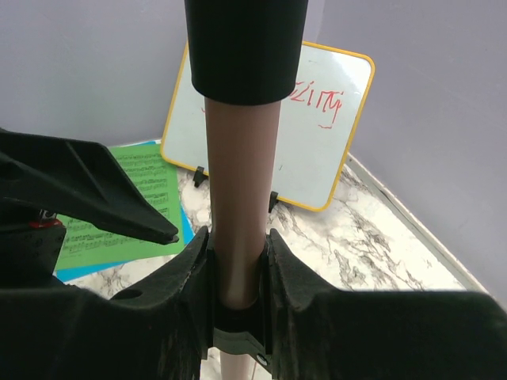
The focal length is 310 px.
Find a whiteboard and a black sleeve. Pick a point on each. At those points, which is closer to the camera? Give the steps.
Whiteboard: at (319, 115), depth ≈ 54.0 cm
Black sleeve: at (243, 41), depth ≈ 6.7 cm
Comparison: 6.7 < 54.0
Closer to the camera: black sleeve
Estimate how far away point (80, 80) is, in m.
0.60
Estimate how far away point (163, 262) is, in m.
0.48
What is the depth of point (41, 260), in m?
0.20
